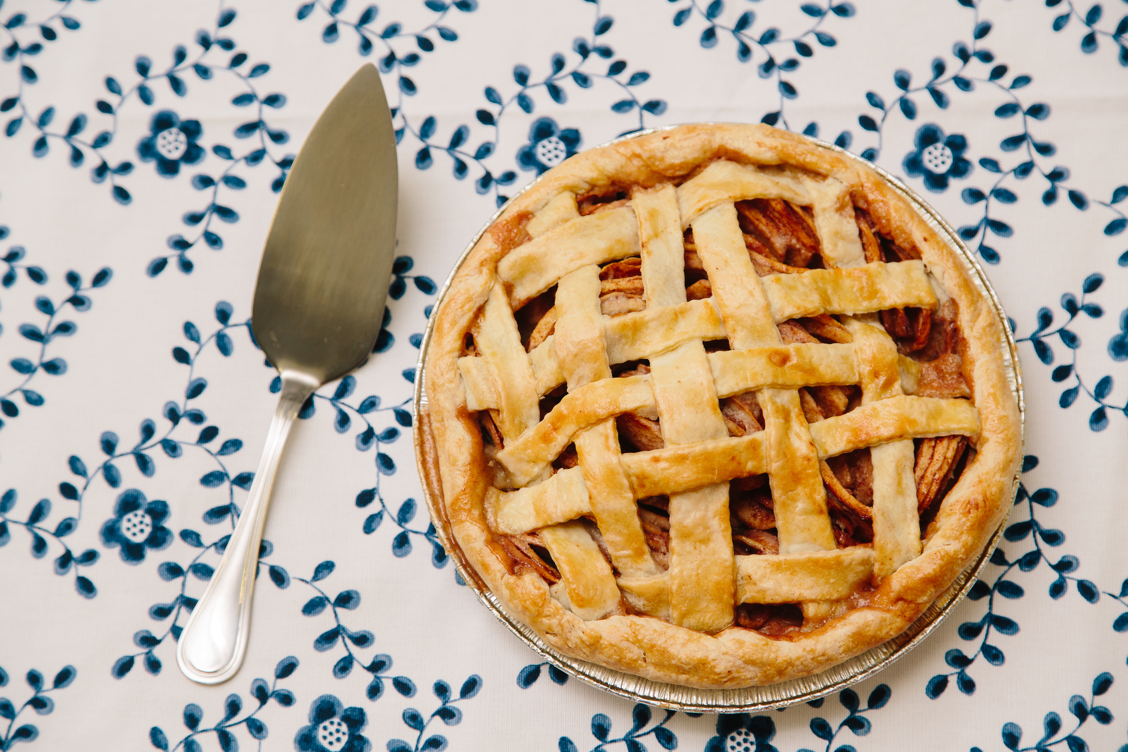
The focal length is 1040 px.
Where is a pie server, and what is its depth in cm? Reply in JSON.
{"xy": [307, 325], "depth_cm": 46.9}
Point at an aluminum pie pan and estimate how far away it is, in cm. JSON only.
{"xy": [759, 691], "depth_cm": 41.3}
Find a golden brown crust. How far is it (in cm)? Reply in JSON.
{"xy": [731, 644], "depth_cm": 38.8}
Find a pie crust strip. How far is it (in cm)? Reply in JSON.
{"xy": [734, 457], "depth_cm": 37.8}
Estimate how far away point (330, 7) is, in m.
0.512
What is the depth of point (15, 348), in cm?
49.5
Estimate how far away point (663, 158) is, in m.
0.429
